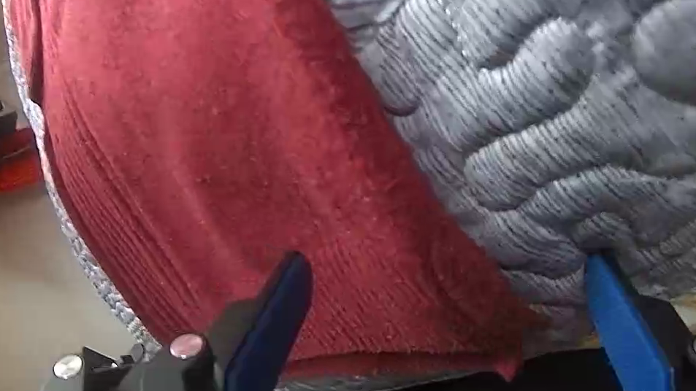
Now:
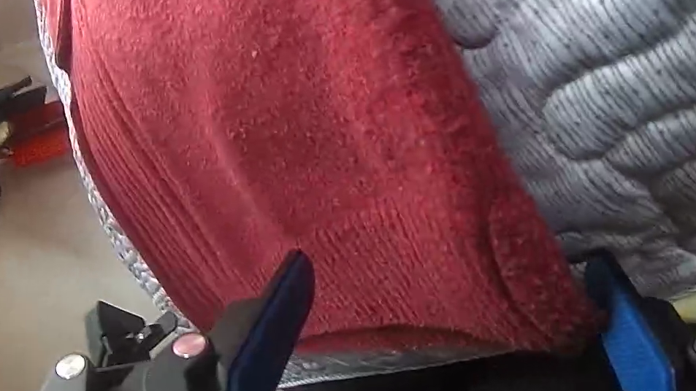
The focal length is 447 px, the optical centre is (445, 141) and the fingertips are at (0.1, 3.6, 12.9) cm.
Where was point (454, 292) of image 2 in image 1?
[408, 320]
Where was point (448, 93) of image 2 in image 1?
[383, 156]
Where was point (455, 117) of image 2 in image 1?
[391, 176]
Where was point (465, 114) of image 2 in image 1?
[399, 173]
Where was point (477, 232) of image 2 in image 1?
[423, 268]
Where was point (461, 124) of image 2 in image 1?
[396, 181]
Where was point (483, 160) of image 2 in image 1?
[419, 210]
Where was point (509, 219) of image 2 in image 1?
[448, 257]
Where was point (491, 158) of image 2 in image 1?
[421, 212]
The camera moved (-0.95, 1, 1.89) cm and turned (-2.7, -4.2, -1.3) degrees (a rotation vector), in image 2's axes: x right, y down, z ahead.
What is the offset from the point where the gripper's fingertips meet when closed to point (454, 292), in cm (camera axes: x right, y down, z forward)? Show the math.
Match in image 1: (408, 320)
Lens distortion: too large to triangulate
Depth ≈ 12.4 cm
Right of the camera ≈ 0.3 cm
Down from the camera ≈ 4.4 cm
Offset = (right, down, depth) − fingertips = (0.3, 4.4, 12.4) − (0.1, 3.6, 12.9) = (0.2, 0.8, -0.5) cm
Would the fingertips close on that exact spot? yes
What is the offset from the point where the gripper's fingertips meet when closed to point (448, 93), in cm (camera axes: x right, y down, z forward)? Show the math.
Match in image 1: (383, 156)
Lens distortion: small
With the camera's turn undone = (383, 156) rotated by (2.7, 4.2, 1.3) degrees = (416, 134)
Parallax in y = 134 − 93 = 41 px
Pixels from centre = 134 − 141 = -7 px
Depth = (focal length × move down − pixels from centre × move ahead) / parallax = (447 × 1 − (-7) × 1.89) / 41 = (447 − (-13.23)) / 41 = 460.23 / 41 = 11.2 cm
Right of the camera = (x − centre x) × depth / focal length = (448 − 445) × 11.2 / 447 = 0.1 cm
Down from the camera = (y − centre y) × depth / focal length = (93 − 141) × 11.2 / 447 = -1.2 cm
Offset = (right, down, depth) − fingertips = (0.1, -1.2, 11.2) − (0.1, 3.6, 12.9) = (0.0, -4.8, -1.7) cm
Would the fingertips close on that exact spot? no
